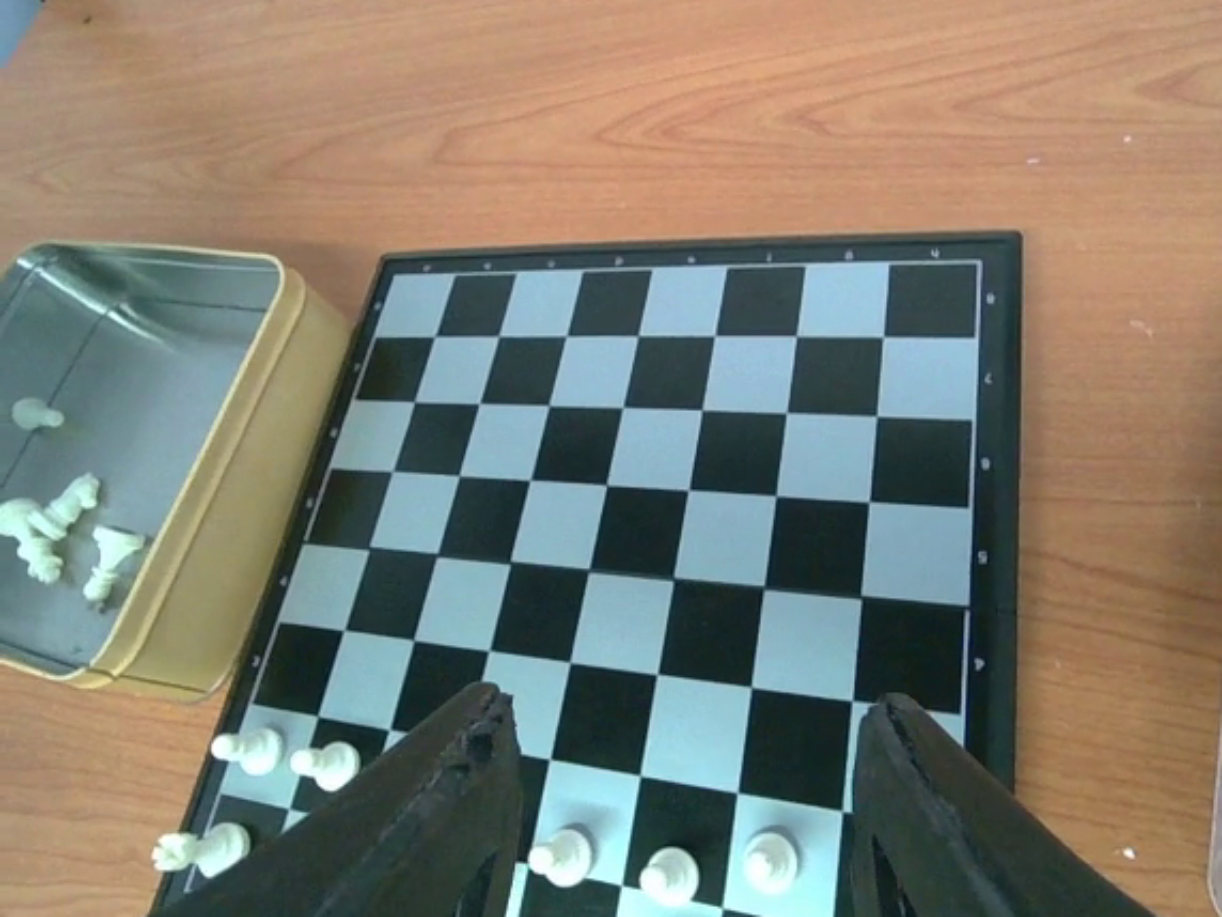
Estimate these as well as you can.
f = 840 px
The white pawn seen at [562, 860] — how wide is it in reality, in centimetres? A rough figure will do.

2 cm

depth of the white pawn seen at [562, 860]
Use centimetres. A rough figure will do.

25 cm

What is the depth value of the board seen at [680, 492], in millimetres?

300 mm

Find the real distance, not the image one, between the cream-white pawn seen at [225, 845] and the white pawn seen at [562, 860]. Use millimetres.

126 mm

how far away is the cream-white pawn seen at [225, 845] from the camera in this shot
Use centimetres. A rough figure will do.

28 cm

